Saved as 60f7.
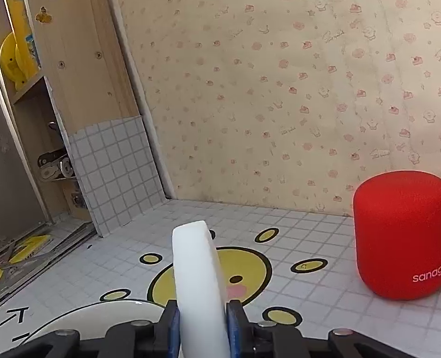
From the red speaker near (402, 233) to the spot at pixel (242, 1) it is 286 millimeters.
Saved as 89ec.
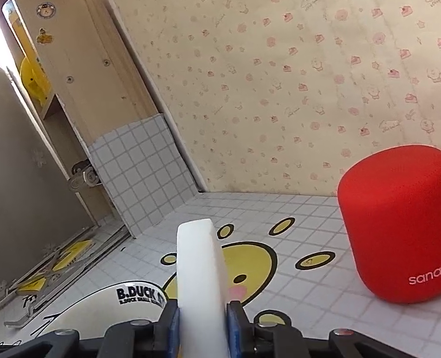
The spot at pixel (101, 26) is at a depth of 492 millimeters.
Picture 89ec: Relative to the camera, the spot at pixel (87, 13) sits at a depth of 478 millimeters.
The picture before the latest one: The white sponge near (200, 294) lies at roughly 130 millimeters from the camera.
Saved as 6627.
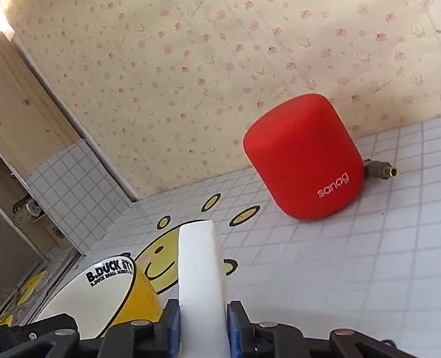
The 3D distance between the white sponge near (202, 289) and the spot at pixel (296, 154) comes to 135 millimeters.
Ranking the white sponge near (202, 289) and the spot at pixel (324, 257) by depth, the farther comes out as the spot at pixel (324, 257).
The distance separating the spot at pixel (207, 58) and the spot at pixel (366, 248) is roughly 263 millimeters.
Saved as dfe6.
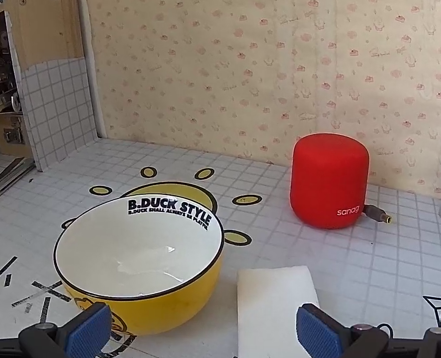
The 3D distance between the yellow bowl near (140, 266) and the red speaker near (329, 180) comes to 182 millimeters.
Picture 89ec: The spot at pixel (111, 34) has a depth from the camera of 502 millimeters.
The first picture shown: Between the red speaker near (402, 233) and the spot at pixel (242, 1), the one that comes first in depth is the red speaker near (402, 233).
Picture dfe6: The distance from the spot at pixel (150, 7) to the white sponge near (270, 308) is 410 millimeters.
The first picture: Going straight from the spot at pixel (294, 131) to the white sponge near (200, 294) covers 289 millimeters.
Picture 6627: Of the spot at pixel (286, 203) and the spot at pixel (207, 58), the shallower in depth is the spot at pixel (286, 203).
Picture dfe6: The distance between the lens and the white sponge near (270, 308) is 226 millimeters.
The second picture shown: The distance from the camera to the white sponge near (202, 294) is 128 millimeters.
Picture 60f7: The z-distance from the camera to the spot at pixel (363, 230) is 231 millimeters.
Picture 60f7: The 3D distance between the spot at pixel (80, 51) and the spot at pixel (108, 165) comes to 179 millimeters.
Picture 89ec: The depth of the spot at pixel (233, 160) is 478 millimeters.
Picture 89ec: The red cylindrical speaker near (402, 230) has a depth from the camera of 163 millimeters.
